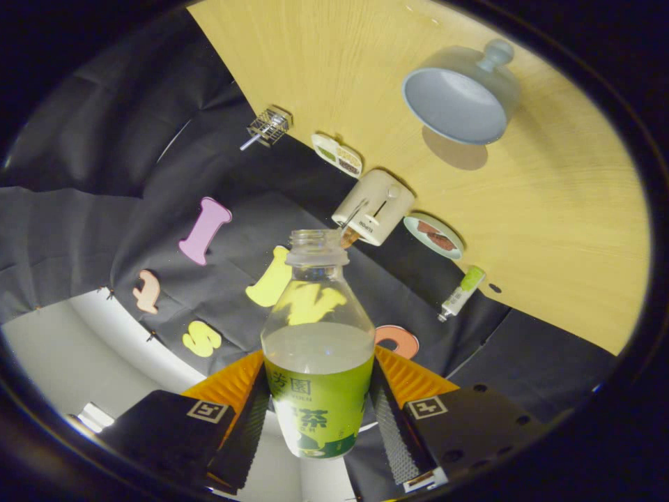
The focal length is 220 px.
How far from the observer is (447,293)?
0.81 meters

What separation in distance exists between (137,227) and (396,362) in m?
1.06

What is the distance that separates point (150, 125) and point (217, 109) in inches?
11.67

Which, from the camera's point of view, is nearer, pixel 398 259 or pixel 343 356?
pixel 343 356

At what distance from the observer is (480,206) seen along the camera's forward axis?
37.7 cm

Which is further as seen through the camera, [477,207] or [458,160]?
[477,207]

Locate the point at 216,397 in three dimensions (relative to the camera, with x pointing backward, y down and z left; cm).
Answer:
(-6.4, 7.0, 4.7)

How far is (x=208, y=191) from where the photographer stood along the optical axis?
71.4 centimetres

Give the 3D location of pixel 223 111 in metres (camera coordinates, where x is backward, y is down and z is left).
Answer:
(-0.651, -0.662, 0.431)

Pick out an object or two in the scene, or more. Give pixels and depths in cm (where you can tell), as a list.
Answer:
- pale blue-grey cup (457, 101)
- beige box (373, 207): 47.6 cm
- small wire basket (269, 127)
- round dish (433, 236)
- small green-capped tube (462, 291): 60.0 cm
- wooden table (557, 209)

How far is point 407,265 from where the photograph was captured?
78.6cm

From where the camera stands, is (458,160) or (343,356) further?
(458,160)

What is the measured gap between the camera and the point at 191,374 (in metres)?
0.92

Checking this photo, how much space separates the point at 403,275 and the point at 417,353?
0.41 metres

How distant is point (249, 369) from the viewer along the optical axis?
0.09 metres

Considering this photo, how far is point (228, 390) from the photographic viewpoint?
7.0 cm

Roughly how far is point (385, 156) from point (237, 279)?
0.66 meters

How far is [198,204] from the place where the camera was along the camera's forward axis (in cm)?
71.6
